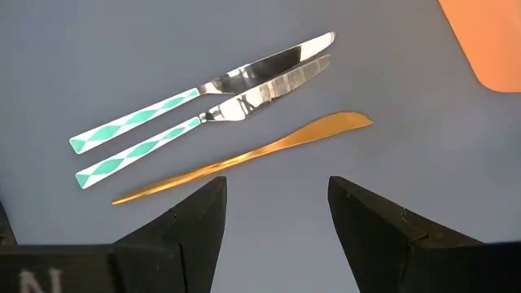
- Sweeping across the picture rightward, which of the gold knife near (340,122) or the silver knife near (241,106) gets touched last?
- The gold knife.
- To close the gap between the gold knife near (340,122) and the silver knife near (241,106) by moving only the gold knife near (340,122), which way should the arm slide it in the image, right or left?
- Left.
